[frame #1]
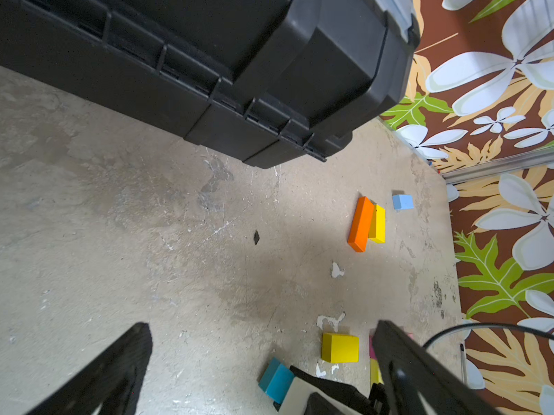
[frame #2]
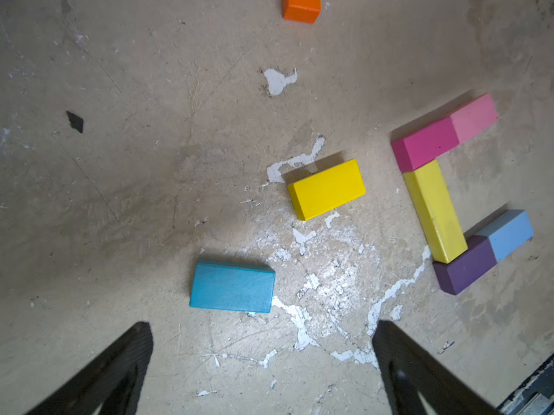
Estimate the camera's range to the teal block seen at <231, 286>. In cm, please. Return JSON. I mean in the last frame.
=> {"result_cm": 16.8}
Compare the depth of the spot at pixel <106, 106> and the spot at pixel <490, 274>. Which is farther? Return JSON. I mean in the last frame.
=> {"result": "spot at pixel <490, 274>"}
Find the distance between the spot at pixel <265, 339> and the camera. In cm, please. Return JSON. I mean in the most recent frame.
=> {"result_cm": 18.9}
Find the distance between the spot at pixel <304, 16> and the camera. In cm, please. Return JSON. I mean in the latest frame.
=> {"result_cm": 19.5}
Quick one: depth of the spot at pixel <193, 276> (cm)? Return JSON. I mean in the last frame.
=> {"result_cm": 17.4}
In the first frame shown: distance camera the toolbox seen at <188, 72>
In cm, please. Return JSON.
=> {"result_cm": 13.5}
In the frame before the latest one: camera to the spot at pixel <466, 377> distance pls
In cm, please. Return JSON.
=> {"result_cm": 60.2}
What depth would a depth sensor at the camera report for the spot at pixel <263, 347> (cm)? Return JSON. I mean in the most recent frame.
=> {"result_cm": 18.9}
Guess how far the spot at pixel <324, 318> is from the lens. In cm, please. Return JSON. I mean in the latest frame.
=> {"result_cm": 20.5}
